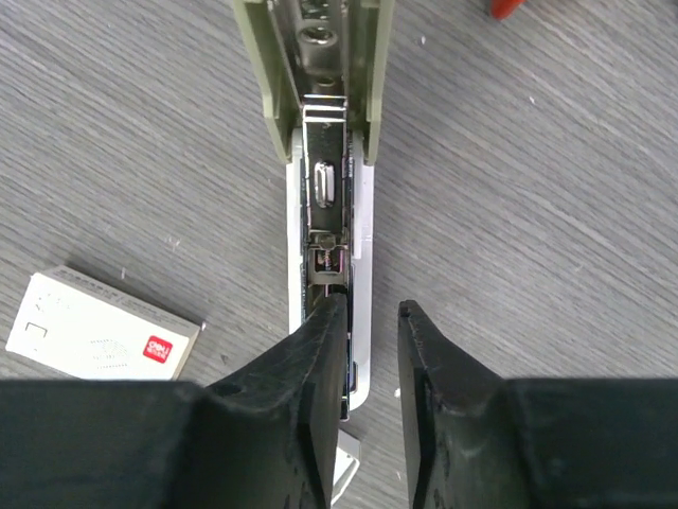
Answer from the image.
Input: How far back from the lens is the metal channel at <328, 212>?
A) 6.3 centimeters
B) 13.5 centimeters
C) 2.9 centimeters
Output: B
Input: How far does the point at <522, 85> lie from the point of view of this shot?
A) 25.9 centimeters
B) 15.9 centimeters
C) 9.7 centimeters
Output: B
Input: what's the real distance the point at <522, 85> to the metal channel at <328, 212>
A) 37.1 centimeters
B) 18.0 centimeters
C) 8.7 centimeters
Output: C
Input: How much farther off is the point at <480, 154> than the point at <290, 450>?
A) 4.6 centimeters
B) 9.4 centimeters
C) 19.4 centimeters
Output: B
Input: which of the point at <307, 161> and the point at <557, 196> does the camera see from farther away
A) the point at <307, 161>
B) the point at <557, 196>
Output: B
